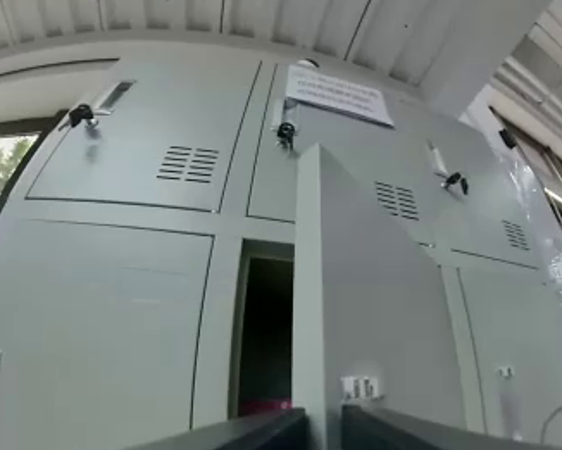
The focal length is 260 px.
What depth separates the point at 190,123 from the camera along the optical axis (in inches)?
14.95

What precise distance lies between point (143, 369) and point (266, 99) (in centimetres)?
43.0

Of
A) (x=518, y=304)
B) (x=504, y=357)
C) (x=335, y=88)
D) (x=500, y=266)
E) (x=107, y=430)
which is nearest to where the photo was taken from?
(x=107, y=430)

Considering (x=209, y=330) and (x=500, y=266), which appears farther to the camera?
(x=500, y=266)

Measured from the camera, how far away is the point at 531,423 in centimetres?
18.5

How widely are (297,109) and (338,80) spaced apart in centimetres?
18.3

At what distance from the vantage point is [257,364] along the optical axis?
0.399 meters

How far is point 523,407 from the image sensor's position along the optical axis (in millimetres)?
198

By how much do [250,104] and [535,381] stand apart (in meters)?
0.622

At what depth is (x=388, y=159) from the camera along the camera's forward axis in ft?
1.364

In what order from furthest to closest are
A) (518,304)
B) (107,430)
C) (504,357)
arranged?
(518,304) > (504,357) > (107,430)

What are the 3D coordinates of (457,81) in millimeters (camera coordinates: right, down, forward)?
(919, -840, 1198)

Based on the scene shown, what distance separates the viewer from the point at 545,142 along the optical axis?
10.588 ft

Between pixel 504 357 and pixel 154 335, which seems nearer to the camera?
pixel 154 335

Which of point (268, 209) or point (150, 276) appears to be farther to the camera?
point (268, 209)

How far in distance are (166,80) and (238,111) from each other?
0.527 feet

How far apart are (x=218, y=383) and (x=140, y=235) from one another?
170 millimetres

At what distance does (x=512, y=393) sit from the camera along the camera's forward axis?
0.210 meters

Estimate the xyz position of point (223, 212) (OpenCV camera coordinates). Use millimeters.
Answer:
(-65, -14, 298)

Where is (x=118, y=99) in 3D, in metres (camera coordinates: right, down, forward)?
(-0.266, -0.212, 0.397)

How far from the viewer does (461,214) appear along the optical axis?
1.250 feet

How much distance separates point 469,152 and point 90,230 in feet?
2.323

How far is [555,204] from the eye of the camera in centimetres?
201.5
